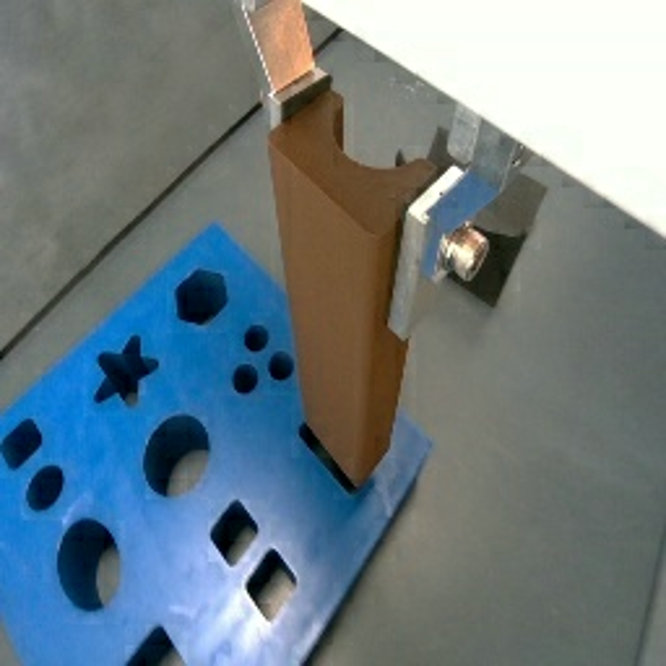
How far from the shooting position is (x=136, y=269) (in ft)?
1.29

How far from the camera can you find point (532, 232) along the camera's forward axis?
419 mm

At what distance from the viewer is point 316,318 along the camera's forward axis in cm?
16.1

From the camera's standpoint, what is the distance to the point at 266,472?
0.862 ft

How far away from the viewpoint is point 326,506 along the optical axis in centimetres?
25.4

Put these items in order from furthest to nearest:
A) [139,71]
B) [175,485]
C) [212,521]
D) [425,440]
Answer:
[139,71] > [175,485] > [425,440] > [212,521]

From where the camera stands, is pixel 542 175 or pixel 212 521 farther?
pixel 542 175

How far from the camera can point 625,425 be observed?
0.33 metres

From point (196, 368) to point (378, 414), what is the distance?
16.0 centimetres

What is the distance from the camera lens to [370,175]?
0.390ft

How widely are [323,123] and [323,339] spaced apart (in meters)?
0.06

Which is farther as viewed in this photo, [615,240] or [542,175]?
[542,175]

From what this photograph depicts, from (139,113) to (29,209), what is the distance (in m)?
0.12

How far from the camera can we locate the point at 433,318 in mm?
374

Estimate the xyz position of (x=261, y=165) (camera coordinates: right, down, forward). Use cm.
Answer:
(-7.1, -14.4, 45.7)

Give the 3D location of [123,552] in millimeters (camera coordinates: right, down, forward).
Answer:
(-120, 97, 241)

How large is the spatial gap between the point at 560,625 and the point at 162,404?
0.29 metres

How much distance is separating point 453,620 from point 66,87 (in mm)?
466

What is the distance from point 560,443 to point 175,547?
0.959 feet

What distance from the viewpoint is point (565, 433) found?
32.8cm

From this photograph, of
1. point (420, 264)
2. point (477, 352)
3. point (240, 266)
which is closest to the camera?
point (420, 264)

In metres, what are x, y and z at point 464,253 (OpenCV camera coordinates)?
(0.037, -0.016, 0.108)

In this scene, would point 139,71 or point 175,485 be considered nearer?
point 175,485
